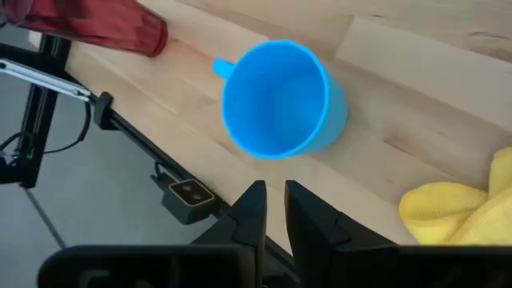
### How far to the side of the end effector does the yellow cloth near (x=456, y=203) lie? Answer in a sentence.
In the left-right direction, the yellow cloth near (x=456, y=203) is displaced from the claw by 5.8 inches right.

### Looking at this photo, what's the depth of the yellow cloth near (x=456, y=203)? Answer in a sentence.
The yellow cloth near (x=456, y=203) sits 7.9 inches from the camera.

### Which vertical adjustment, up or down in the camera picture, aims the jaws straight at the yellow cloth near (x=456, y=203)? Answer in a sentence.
For the fingers to point right at the yellow cloth near (x=456, y=203), the wrist-cam view says move down.

